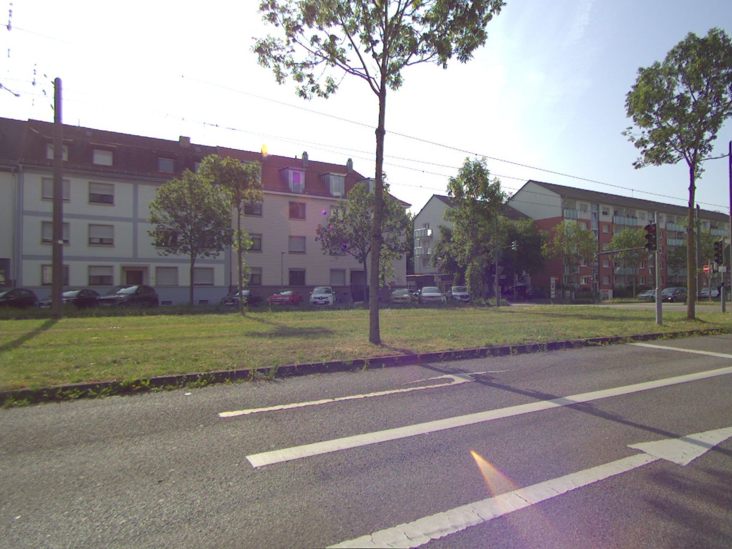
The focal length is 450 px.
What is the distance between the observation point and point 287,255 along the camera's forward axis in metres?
41.8

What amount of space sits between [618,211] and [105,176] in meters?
73.5

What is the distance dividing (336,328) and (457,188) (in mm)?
15416

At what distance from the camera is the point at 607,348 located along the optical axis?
32.1 feet

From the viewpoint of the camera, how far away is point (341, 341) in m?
9.42

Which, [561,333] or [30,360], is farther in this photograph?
[561,333]

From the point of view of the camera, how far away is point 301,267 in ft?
140

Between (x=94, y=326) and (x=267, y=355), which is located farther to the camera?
(x=94, y=326)

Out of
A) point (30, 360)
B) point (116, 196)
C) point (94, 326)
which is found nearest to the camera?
point (30, 360)

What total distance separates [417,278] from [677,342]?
60570mm

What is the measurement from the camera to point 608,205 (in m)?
72.3

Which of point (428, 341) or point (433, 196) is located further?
point (433, 196)

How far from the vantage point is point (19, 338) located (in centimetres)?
1006

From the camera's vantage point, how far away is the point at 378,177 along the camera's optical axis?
31.4 ft

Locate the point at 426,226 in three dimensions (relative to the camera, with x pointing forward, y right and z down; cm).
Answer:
(6792, 917, -694)

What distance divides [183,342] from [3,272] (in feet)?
102

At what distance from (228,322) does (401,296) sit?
2187cm

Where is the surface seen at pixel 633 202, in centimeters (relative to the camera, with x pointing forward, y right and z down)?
(7532, 4477, -1150)

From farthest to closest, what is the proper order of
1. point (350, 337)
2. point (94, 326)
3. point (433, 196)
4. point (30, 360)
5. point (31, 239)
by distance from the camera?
point (433, 196) > point (31, 239) > point (94, 326) > point (350, 337) > point (30, 360)

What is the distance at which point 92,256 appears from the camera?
34014mm

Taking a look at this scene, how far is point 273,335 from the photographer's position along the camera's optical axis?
1086cm

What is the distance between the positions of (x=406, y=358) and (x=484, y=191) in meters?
19.4

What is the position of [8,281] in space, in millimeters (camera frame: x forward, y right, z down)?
(31585, -24987, 487)
